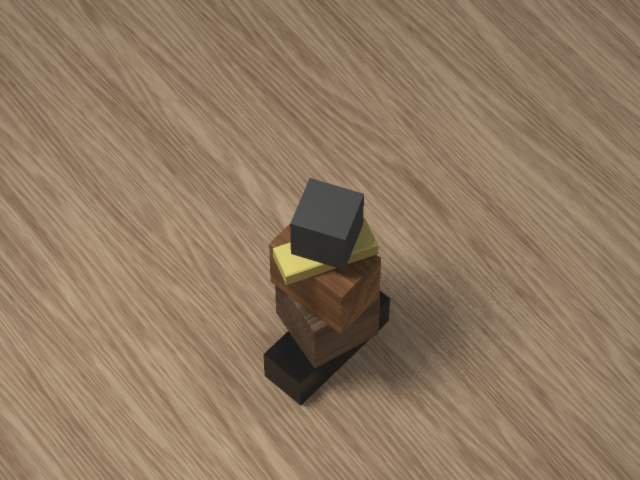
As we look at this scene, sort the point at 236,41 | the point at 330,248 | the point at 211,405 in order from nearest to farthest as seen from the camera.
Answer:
the point at 330,248 → the point at 211,405 → the point at 236,41

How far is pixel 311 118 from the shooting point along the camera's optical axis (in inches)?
61.93

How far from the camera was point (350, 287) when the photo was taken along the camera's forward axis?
134.3 cm

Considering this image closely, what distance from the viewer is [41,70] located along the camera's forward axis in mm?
1596

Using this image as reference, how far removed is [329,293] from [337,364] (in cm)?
11.7

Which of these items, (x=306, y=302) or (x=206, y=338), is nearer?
(x=306, y=302)

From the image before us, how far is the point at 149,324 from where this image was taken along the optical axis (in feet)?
4.85

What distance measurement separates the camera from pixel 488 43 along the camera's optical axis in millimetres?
1610

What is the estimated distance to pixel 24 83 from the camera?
5.217 feet

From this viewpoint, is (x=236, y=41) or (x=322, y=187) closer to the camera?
(x=322, y=187)

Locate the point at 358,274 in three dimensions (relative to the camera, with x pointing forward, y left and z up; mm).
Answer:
(1348, -25, -22)

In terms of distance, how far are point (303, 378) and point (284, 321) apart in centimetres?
4.4

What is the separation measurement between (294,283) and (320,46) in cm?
29.3

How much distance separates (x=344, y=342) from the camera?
55.85 inches

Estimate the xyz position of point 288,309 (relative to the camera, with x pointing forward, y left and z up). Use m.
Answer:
(1.414, 0.021, -0.047)

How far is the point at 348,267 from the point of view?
135.1 cm

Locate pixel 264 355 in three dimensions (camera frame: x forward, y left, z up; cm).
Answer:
(143.1, 3.8, -7.9)

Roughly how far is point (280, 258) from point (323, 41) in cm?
31.8

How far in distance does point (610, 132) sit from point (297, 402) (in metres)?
0.33

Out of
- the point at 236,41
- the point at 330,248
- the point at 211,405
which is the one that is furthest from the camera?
the point at 236,41

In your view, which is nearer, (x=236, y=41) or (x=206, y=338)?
(x=206, y=338)

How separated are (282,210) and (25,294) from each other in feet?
0.64

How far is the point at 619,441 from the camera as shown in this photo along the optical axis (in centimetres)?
143.1
